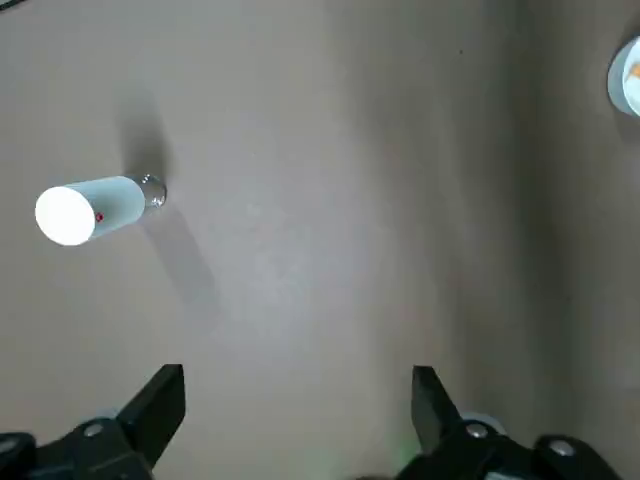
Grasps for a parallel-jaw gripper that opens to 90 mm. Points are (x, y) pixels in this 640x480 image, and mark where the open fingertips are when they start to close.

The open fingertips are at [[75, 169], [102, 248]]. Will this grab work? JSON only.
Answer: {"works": true}

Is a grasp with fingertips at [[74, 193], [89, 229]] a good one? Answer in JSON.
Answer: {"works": false, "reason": "too_narrow"}

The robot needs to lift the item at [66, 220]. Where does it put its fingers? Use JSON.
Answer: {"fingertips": [[66, 174], [97, 247]]}

